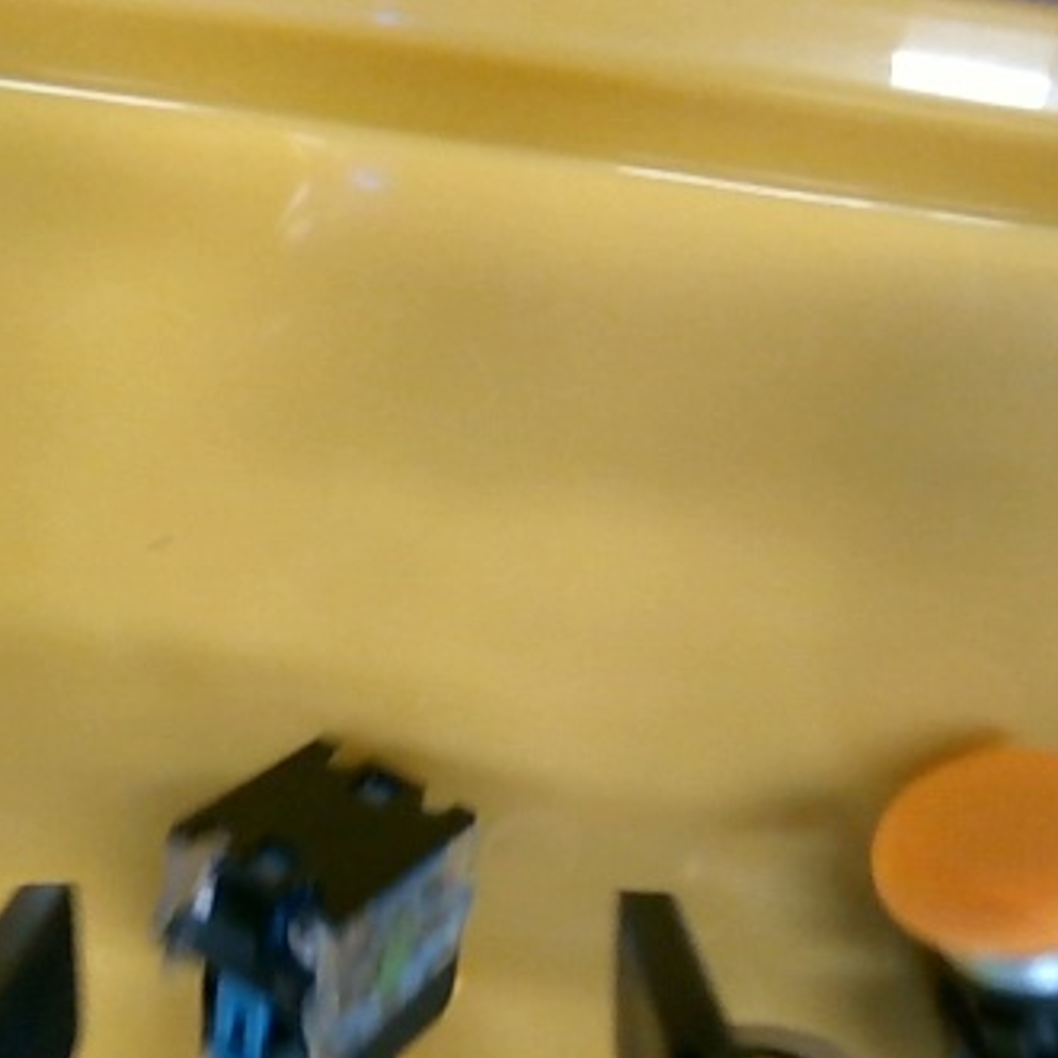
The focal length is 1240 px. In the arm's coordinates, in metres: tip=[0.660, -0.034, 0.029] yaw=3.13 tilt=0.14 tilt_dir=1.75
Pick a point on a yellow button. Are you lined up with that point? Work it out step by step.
Yellow button: pixel (1021, 848)
Where the gripper would land: (355, 944)
Error right in the picture ≈ 0.096 m
Error up in the picture ≈ 0.003 m
Picture right, in the arm's axes = (cos(yaw), sin(yaw)) = (cos(3.13), sin(3.13)) = (-1.000, 0.012)
Picture up, in the arm's axes = (-sin(yaw), cos(yaw)) = (-0.012, -1.000)
Move = error right × picture right + error up × picture up = 0.096 × (-1.000, 0.012) + 0.003 × (-0.012, -1.000) = (-0.096, -0.002) m
Target = tip + move = (0.660, -0.034) + (-0.096, -0.002) = (0.564, -0.036) m
Length of the move = √((-0.096)² + (-0.002)²) = 0.096 m
Lined up (within 0.02 m)? 0.096 ≥ 0.02, so no
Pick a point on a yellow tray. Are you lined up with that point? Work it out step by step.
Yellow tray: pixel (119, 330)
Where the gripper would land: (355, 944)
Error right in the picture ≈ -0.031 m
Error up in the picture ≈ 0.078 m
Picture right, in the arm's axes = (cos(yaw), sin(yaw)) = (cos(3.13), sin(3.13)) = (-1.000, 0.012)
Picture up, in the arm's axes = (-sin(yaw), cos(yaw)) = (-0.012, -1.000)
Move = error right × picture right + error up × picture up = -0.031 × (-1.000, 0.012) + 0.078 × (-0.012, -1.000) = (0.030, -0.078) m
Target = tip + move = (0.660, -0.034) + (0.030, -0.078) = (0.690, -0.112) m
Length of the move = √(0.030² + (-0.078)²) = 0.084 m
Lined up (within 0.02 m)? 0.084 ≥ 0.02, so no
